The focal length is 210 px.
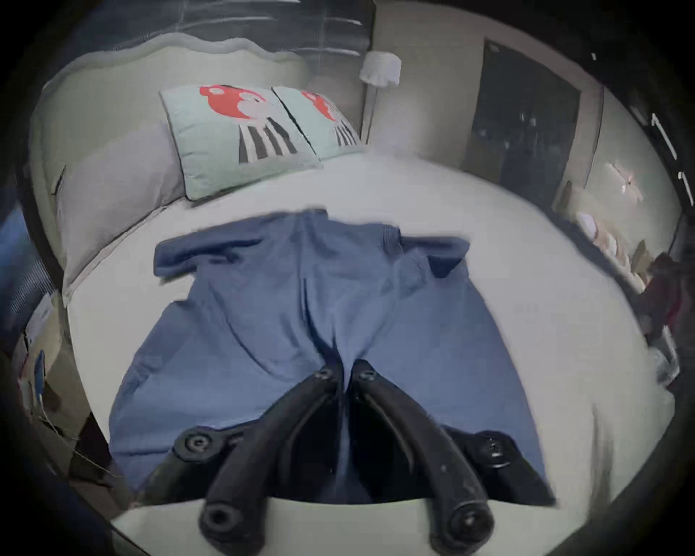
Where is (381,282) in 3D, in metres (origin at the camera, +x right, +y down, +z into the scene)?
(0.033, 0.003, 0.199)

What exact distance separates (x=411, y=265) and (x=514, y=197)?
117.9 cm

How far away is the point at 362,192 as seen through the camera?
1.385ft

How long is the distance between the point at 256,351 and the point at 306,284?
0.075 meters

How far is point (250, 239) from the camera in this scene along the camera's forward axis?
8.70 inches

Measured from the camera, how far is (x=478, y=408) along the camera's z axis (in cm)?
11.8

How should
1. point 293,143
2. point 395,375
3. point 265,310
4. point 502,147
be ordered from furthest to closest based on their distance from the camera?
point 502,147 > point 293,143 > point 265,310 > point 395,375

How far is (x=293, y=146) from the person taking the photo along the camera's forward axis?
44.9 centimetres

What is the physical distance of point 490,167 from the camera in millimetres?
1307

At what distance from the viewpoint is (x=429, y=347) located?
0.521ft

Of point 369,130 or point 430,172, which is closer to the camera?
point 430,172

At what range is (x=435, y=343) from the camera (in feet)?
0.530

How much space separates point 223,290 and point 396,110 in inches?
109.52

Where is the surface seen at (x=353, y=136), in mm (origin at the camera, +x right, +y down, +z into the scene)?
(29, -672, 825)

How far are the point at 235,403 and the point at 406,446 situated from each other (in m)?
0.121

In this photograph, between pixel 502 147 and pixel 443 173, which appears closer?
pixel 443 173

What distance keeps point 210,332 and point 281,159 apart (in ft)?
1.432

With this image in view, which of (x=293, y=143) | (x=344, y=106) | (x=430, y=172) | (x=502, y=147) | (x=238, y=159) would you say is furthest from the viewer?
(x=344, y=106)

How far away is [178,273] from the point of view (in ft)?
0.639

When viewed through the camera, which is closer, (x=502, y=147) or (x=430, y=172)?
(x=430, y=172)

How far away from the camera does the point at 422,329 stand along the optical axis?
171mm

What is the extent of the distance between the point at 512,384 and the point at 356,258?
0.199 metres

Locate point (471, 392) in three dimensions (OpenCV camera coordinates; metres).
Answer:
(0.098, 0.090, 0.129)
